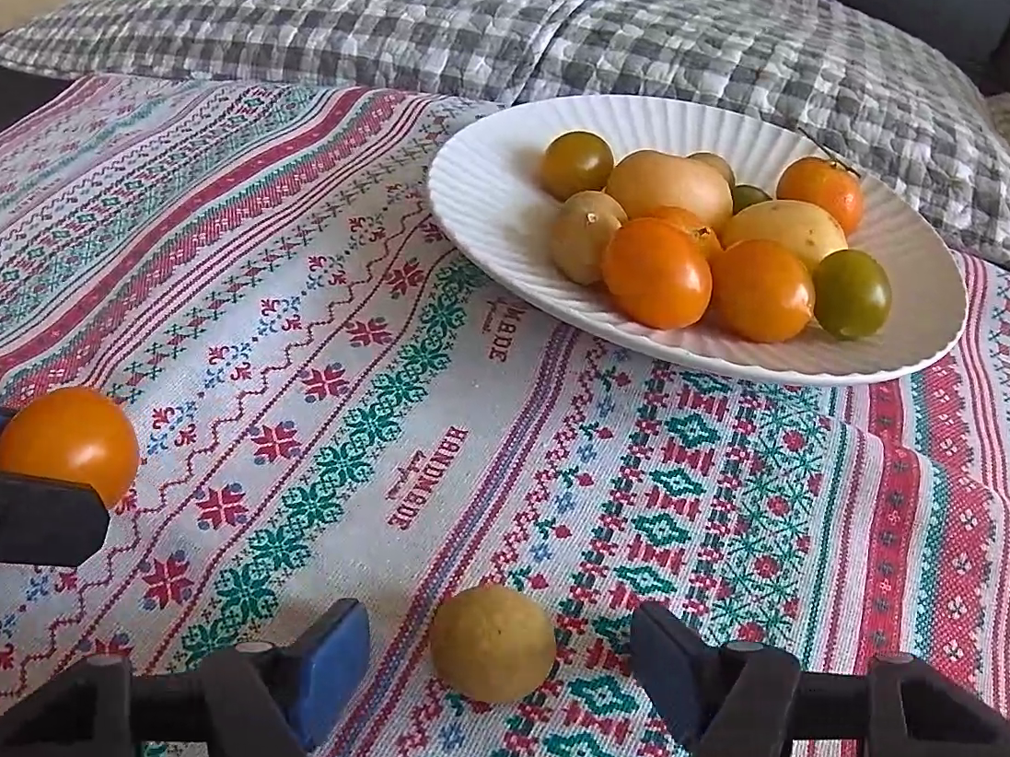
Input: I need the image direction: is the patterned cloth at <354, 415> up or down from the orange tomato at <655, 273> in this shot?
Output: down
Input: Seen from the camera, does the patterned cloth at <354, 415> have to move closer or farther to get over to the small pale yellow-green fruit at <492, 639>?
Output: closer
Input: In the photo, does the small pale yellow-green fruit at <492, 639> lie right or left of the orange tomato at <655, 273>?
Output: left
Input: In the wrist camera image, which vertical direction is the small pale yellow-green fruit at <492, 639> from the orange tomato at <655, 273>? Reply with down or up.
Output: down
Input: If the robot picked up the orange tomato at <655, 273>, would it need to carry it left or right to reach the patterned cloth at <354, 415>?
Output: left
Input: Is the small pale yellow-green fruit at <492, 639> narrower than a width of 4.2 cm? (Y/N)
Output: Y
